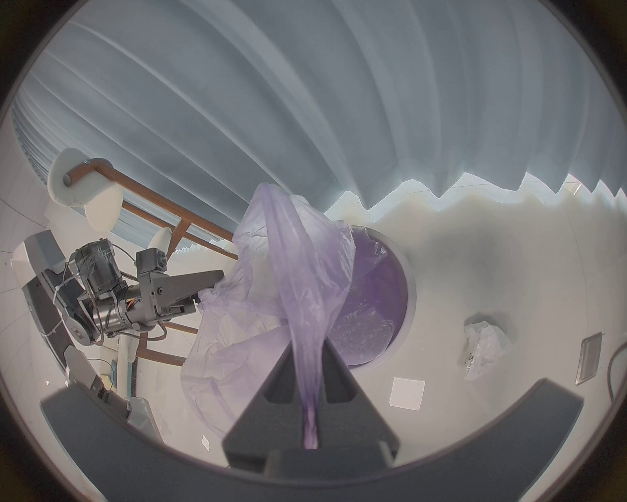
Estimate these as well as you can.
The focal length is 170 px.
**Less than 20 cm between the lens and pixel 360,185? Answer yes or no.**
no

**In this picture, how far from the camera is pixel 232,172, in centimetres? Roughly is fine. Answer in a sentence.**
From the lens, pixel 232,172 is about 47 cm away.

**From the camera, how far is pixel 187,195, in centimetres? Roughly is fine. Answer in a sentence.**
The z-distance from the camera to pixel 187,195 is 61 cm.

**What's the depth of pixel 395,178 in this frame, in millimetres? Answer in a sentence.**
Looking through the camera, pixel 395,178 is about 423 mm away.

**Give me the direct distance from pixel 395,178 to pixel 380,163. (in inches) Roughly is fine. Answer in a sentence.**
The real-world distance between pixel 395,178 and pixel 380,163 is approximately 3 in.

